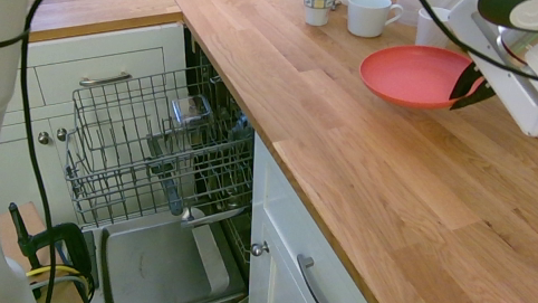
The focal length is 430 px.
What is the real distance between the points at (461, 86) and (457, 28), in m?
0.09
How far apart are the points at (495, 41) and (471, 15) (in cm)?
4.9
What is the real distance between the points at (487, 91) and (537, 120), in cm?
8.3
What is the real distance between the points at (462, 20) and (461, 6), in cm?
2.0
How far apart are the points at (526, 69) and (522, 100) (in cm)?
4.0
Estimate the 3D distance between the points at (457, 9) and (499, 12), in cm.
20.1
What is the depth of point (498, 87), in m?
0.56
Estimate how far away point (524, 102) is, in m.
0.53
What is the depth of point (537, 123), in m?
0.51
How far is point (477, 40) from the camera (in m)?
0.58
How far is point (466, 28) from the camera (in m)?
0.59
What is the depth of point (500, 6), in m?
0.41
